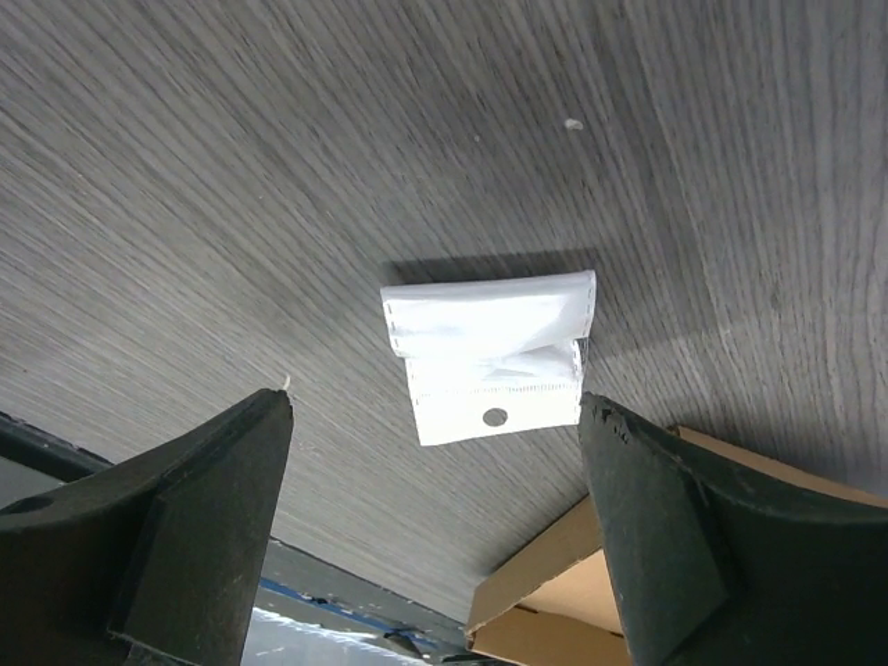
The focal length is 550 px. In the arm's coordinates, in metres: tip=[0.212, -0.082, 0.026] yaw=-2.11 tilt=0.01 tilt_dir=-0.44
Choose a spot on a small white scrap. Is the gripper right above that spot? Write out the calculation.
Small white scrap: pixel (489, 350)
Where the gripper would land: (433, 382)
Offset right in the picture ≈ 0.014 m
Offset up in the picture ≈ 0.013 m
Picture right, in the arm's axes = (cos(yaw), sin(yaw)) = (cos(-2.11), sin(-2.11)) = (-0.513, -0.858)
Picture up, in the arm's axes = (-sin(yaw), cos(yaw)) = (0.858, -0.513)
Move = offset right · picture right + offset up · picture up = 0.014 · (-0.513, -0.858) + 0.013 · (0.858, -0.513) = (0.004, -0.019) m
New position = tip + move = (0.212, -0.082) + (0.004, -0.019) = (0.216, -0.101) m
Length of the move = √(0.004² + (-0.019)²) = 0.019 m
Lined up (within 0.02 m)? 0.019 < 0.02, so yes
